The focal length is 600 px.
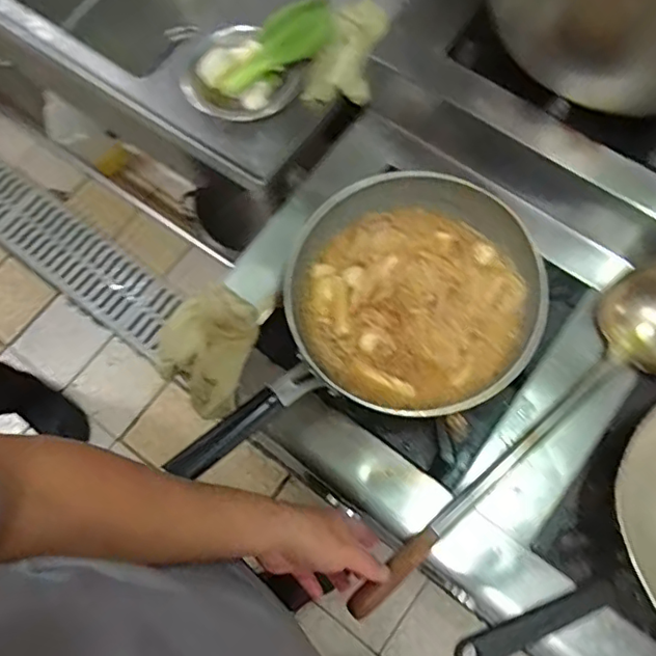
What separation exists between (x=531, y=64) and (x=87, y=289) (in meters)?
1.386

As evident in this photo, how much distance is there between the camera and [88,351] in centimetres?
164.6

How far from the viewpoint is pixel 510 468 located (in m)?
0.652

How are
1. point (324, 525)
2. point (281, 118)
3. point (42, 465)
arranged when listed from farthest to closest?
point (281, 118)
point (324, 525)
point (42, 465)

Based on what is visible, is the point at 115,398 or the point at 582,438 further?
the point at 115,398

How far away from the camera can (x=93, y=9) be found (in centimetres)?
133.2

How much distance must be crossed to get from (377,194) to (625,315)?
31.6cm

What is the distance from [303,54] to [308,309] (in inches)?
13.50

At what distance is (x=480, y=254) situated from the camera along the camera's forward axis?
2.293 feet

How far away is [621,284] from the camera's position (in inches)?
26.55

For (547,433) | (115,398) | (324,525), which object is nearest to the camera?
(324,525)

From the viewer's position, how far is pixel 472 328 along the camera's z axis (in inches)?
26.72

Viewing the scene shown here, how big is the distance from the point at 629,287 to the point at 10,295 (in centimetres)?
163.7

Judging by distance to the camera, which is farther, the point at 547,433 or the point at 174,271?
the point at 174,271

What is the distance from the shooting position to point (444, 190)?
69.7 cm

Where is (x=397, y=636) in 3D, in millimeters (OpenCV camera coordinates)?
(159, 711, 1347)

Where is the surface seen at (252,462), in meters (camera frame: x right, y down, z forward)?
(-0.107, 0.193, 0.851)

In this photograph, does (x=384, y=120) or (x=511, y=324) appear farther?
(x=384, y=120)

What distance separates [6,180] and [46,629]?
1912 millimetres

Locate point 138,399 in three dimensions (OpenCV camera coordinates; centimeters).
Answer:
(-49.8, 18.8, 157.8)

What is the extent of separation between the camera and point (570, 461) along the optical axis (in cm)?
66.8

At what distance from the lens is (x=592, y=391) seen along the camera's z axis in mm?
673

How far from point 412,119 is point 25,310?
1.316 m
